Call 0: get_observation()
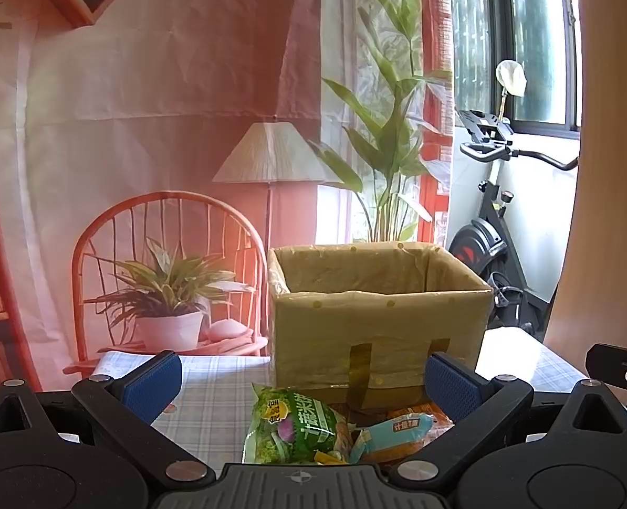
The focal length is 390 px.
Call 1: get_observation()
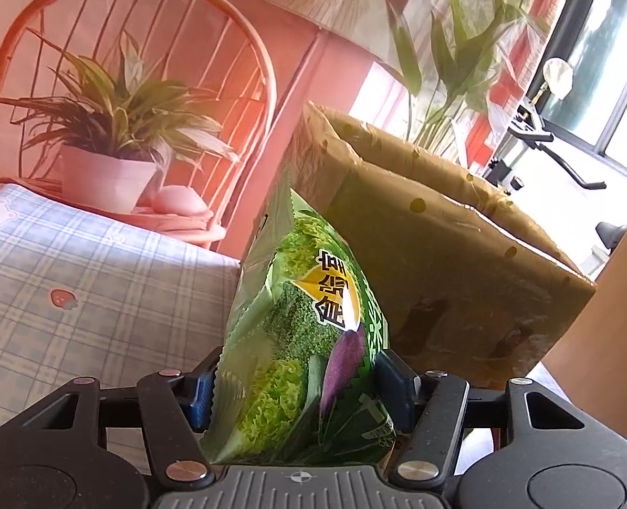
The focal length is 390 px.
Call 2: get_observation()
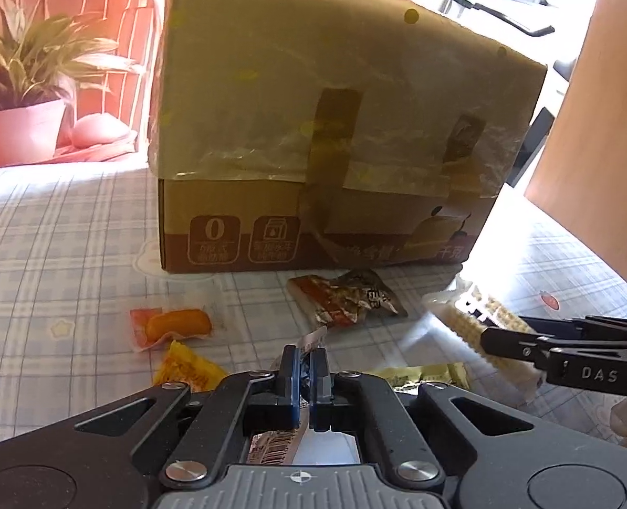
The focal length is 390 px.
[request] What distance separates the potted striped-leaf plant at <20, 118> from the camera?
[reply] Approx. 388 millimetres.
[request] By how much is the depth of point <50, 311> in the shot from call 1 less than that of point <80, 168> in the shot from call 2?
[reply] 100 millimetres.
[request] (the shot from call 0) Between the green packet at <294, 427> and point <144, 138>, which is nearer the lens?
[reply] The green packet at <294, 427>.
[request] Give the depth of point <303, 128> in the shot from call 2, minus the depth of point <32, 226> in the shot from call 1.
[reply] -123 millimetres.
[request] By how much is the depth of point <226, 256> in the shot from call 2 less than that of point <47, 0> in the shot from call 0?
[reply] 190 millimetres.
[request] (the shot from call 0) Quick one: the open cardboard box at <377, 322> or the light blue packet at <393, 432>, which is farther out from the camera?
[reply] The open cardboard box.
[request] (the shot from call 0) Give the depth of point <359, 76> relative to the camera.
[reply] Approx. 785 millimetres.
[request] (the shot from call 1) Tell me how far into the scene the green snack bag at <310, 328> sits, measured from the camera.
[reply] Approx. 111 millimetres.
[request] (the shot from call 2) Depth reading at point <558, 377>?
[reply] Approx. 177 millimetres.
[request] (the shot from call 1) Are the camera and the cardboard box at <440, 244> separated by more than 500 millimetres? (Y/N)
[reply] N.
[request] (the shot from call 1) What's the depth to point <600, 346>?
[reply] Approx. 572 millimetres.
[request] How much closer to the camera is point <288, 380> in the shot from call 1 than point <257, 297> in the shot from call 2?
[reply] 181 millimetres.
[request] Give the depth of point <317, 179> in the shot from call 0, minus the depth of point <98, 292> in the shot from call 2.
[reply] 564 millimetres.
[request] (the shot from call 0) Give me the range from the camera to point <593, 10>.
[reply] Approx. 532 millimetres.
